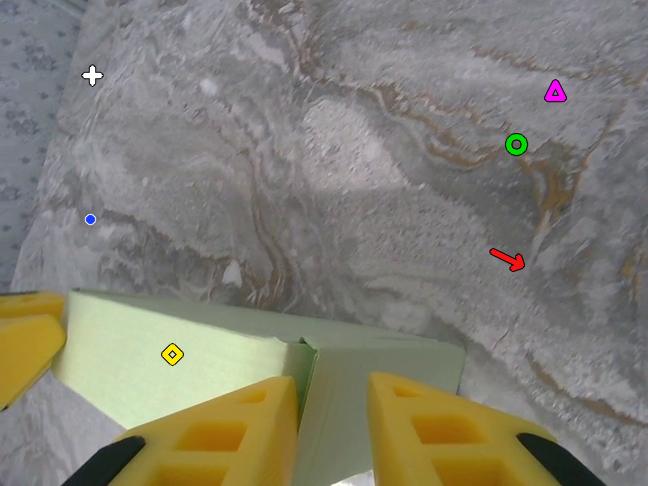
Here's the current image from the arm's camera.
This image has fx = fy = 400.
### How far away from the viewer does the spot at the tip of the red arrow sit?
I'd estimate 0.161 metres.

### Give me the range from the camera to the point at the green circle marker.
0.172 metres, roughly.

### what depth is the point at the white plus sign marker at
Approximately 0.559 metres.

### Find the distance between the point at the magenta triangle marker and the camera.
Depth: 0.166 metres.

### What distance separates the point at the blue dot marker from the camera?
Somewhere near 0.455 metres.

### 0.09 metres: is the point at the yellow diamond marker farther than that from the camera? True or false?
True.

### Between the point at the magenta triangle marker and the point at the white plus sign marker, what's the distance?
It comes to 0.608 metres.

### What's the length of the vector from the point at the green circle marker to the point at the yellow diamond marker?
About 0.160 metres.

